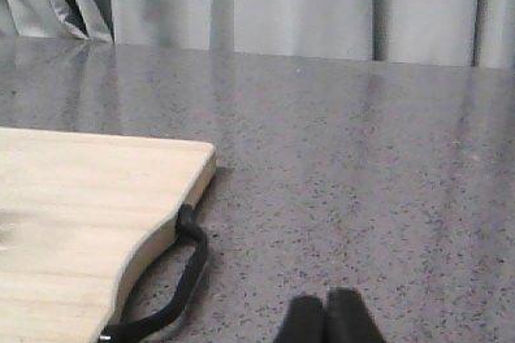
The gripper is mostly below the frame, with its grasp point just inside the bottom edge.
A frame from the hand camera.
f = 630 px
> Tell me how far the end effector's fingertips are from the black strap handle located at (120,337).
approximately 145 mm
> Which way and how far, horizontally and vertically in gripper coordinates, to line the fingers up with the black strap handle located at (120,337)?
77 mm left / 70 mm down
